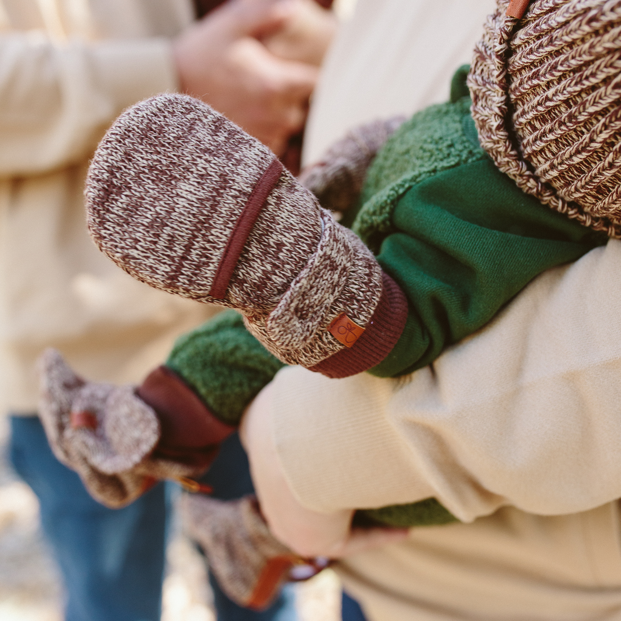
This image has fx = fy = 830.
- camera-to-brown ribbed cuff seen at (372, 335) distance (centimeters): 33.9
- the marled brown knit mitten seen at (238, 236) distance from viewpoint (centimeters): 31.1
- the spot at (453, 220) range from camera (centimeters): 35.7
